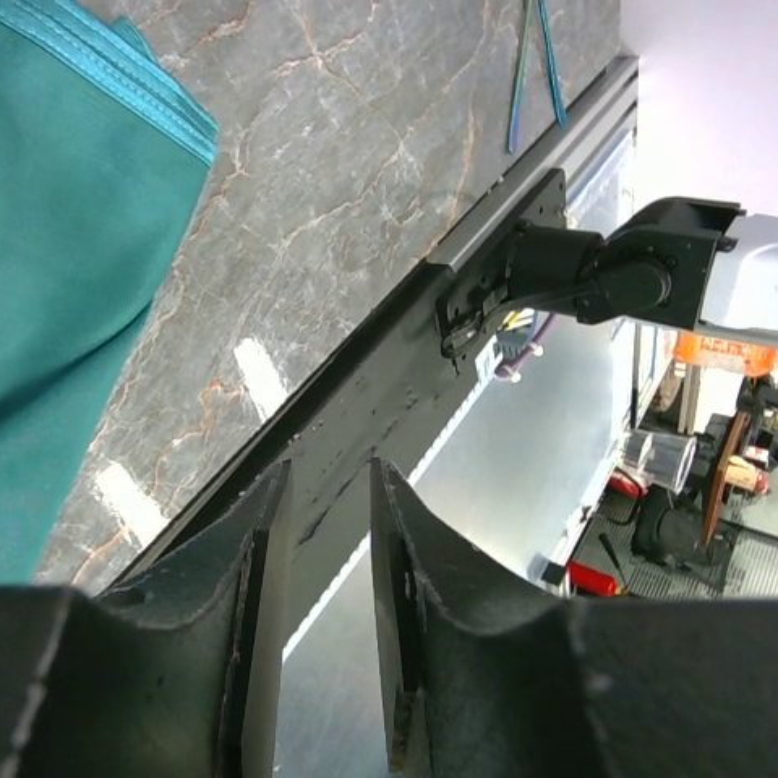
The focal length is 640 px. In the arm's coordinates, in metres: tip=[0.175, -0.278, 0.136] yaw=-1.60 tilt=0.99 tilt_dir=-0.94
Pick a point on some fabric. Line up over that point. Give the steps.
Fabric: pixel (55, 161)
Going straight down, the gripper lands at: (80, 378)
Gap right in the picture ≈ 0.001 m
Gap up in the picture ≈ 0.070 m
Picture right, in the arm's axes = (cos(yaw), sin(yaw)) = (cos(-1.60), sin(-1.60)) = (-0.029, -1.000)
Picture up, in the arm's axes = (-sin(yaw), cos(yaw)) = (1.000, -0.029)
Move = gap right × picture right + gap up × picture up = 0.001 × (-0.029, -1.000) + 0.070 × (1.000, -0.029) = (0.070, -0.003) m
New position = tip + move = (0.175, -0.278) + (0.070, -0.003) = (0.245, -0.281) m
Distance to move = √(0.070² + (-0.003)²) = 0.070 m
Lined up already (within 0.02 m)? 0.070 ≥ 0.02, so no
